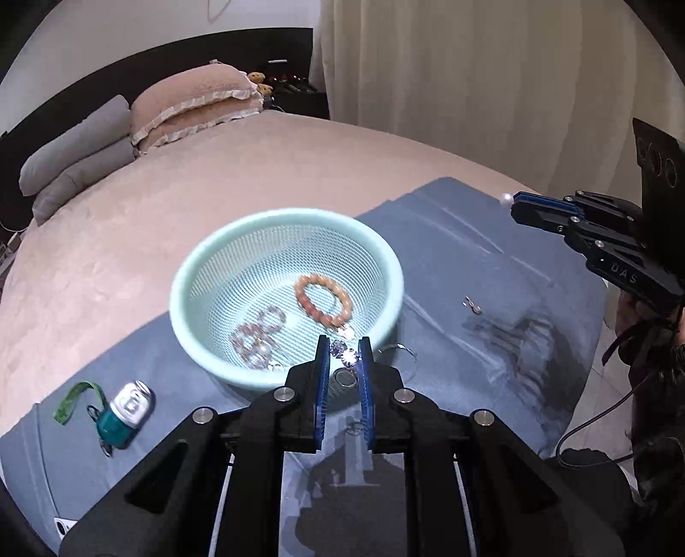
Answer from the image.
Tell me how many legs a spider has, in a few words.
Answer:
Eight legs
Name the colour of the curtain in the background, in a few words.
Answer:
Beige or cream
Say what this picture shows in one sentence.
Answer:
A gripper holds a small piece of jewellery near a basket containing bracelets, set on a dark cloth on a bed.
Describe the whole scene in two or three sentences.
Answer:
A light green mesh basket with beaded jewellery in it sits on a blue-grey cloth spread over a pink bed. A black gripper in front holds a shiny piece of jewellery, and another gripper reaches in from the right holding something small and white. Pillows are stacked at the head of the bed, and a curtain hangs behind it.
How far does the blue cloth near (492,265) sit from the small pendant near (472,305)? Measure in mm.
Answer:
89 mm.
